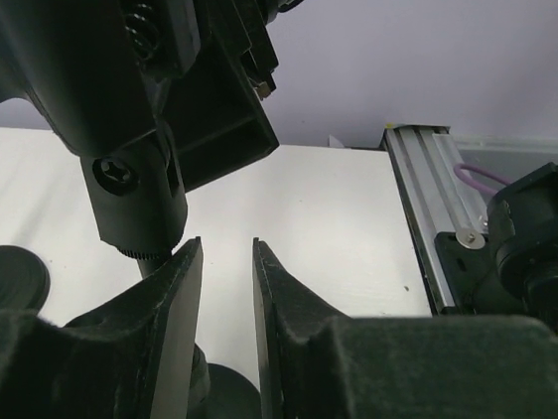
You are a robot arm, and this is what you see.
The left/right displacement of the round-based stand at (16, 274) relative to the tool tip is 8.3 in to the left.
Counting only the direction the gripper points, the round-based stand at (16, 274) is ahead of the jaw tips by 4.1 in.
